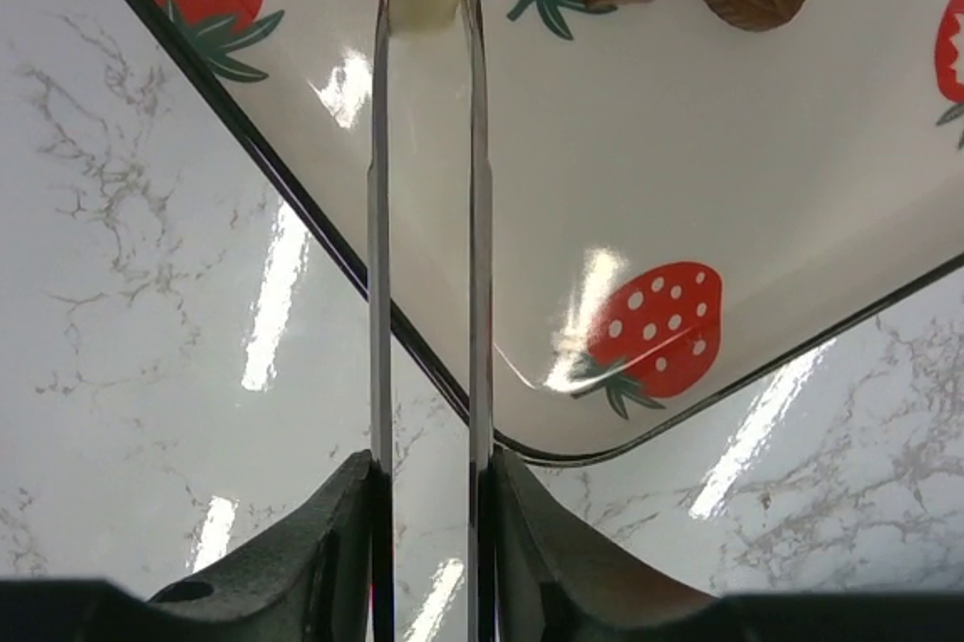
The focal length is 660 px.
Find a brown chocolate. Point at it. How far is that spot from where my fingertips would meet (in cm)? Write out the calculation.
Where the fingertips would meet: at (431, 467), depth ≈ 14.9 cm
Brown chocolate: at (755, 5), depth ≈ 18.8 cm
Ahead = object depth - fingertip depth = 18.8 - 14.9 = 3.9 cm
Right of the fingertips ≈ 9.3 cm
Down from the fingertips ≈ -12.8 cm
Straight-line distance = sqrt(ahead^2 + right^2 + down^2) = sqrt(3.9^2 + 9.3^2 + (-12.8)^2) = 16.3 cm
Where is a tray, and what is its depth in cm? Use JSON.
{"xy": [718, 190], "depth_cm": 21.4}
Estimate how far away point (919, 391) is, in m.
0.255
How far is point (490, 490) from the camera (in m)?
0.133
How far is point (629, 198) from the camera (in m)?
0.216
